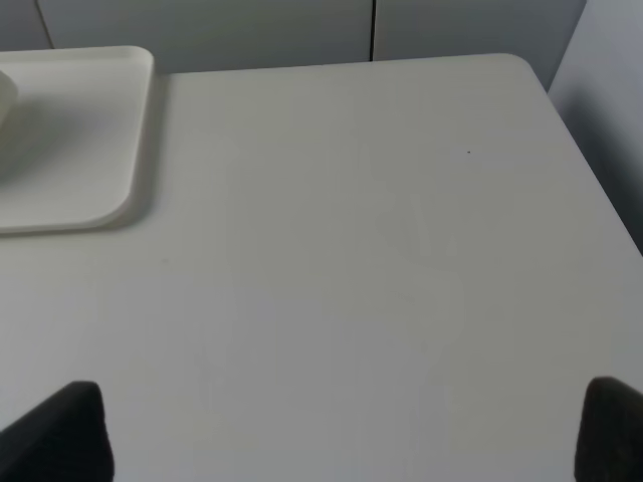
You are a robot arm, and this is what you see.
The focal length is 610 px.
Point (x=285, y=398) appears at a camera distance of 391 mm.
Point (x=467, y=399) lies at roughly 392 mm from the camera.
The estimated depth of point (x=257, y=394) from the camera is 392 mm.
The camera sees point (x=502, y=373) at a depth of 404 mm.
Relative to the camera, point (x=536, y=354) sits at a depth of 413 mm.
The scene depth at point (x=49, y=289) is 440 mm.
Taking depth into account, point (x=467, y=399) and point (x=285, y=398) are 116 mm apart.
